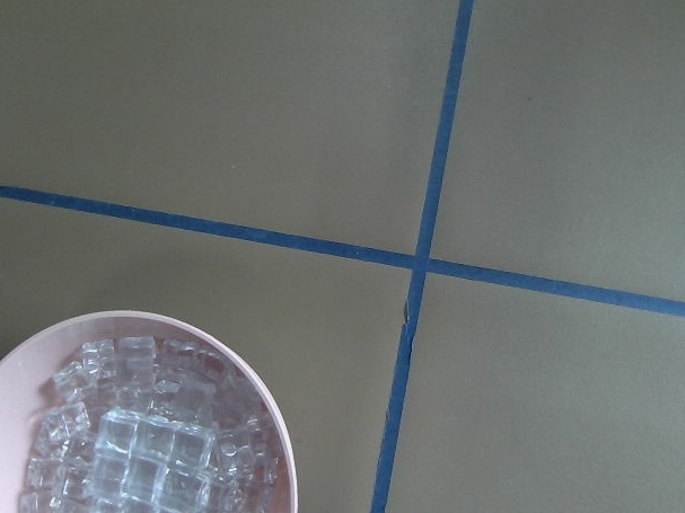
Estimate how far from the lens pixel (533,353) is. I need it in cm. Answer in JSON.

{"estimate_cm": 36.5}

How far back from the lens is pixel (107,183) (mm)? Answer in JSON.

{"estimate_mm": 407}

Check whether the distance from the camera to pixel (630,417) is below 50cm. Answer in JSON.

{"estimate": true}

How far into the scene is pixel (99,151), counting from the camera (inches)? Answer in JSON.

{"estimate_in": 16.2}

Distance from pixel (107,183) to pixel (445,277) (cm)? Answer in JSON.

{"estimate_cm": 27.0}

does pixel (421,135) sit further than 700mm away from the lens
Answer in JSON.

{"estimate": false}

